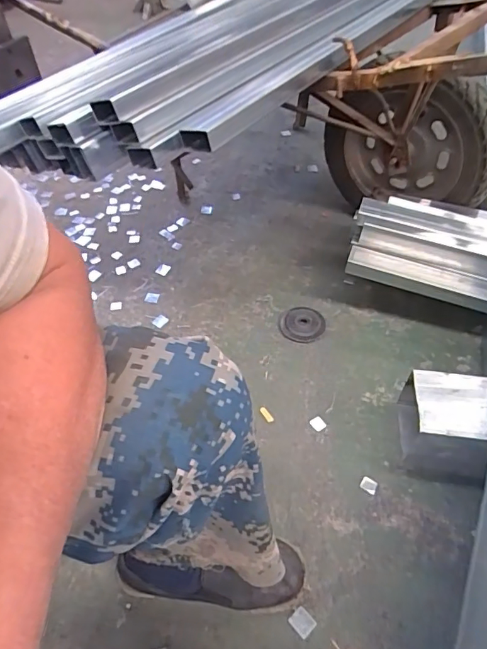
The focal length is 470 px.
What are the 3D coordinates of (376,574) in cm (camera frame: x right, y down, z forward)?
(18.2, 34.2, 64.0)

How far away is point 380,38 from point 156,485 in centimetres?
95.1

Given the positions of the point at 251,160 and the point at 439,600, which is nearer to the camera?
the point at 439,600

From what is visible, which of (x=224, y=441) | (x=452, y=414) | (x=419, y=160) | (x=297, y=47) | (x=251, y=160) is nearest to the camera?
(x=224, y=441)

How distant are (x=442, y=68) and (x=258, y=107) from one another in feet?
0.841

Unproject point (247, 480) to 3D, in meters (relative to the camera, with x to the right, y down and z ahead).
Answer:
(0.003, 0.127, 0.380)

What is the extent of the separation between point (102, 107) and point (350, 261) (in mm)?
488

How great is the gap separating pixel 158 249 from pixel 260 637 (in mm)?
791

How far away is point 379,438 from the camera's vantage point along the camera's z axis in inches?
30.48

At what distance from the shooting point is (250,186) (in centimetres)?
125.3

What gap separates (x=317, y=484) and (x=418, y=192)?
676 mm

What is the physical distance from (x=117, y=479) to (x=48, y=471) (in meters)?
0.061

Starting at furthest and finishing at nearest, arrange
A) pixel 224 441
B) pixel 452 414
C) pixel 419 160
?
pixel 419 160 → pixel 452 414 → pixel 224 441

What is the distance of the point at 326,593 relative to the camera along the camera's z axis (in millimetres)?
624

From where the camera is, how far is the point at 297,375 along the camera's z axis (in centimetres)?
86.0

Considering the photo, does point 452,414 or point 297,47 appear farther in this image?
point 297,47

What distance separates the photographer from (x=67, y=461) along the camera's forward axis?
9.53 inches

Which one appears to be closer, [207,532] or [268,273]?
[207,532]

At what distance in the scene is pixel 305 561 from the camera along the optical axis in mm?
652

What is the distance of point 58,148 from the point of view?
2.069 ft

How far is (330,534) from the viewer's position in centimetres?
67.7

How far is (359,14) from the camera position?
0.920m

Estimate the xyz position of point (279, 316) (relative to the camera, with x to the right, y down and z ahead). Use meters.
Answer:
(0.073, -0.017, 0.959)
